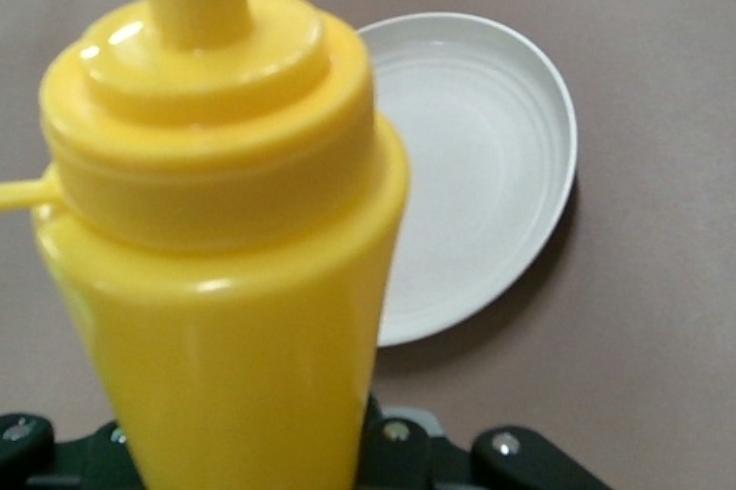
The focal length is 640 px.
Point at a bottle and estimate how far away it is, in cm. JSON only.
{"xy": [216, 235], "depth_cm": 6.3}
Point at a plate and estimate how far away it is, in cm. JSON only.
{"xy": [476, 101], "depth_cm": 35.3}
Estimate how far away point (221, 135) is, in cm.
6.1
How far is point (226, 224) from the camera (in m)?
0.063
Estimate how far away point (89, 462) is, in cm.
10.7
